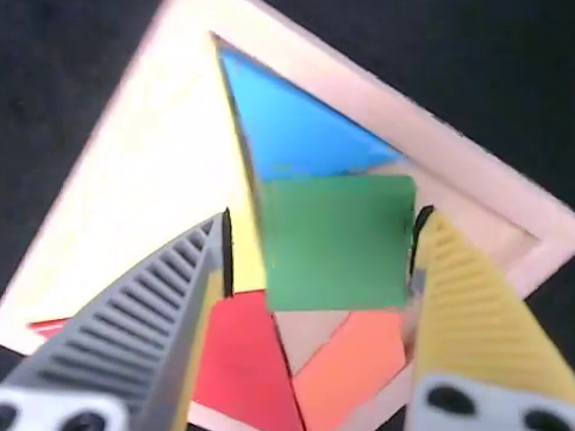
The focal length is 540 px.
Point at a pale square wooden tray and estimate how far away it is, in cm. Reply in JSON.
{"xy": [148, 124], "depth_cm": 12.9}
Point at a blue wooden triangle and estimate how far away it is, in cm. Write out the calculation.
Position in the image: (297, 124)
Opposite edges: (264, 181), (315, 98)
Apparent size = √((315 − 264)² + (181 − 98)²) = 97 px
True size ≈ 2.5 cm
Depth = focal length × true size ÷ apparent size = 540 × 2.5 ÷ 97 = 13.9 cm
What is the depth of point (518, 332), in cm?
8.9
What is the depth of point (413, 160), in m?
0.132
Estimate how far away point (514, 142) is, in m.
0.131
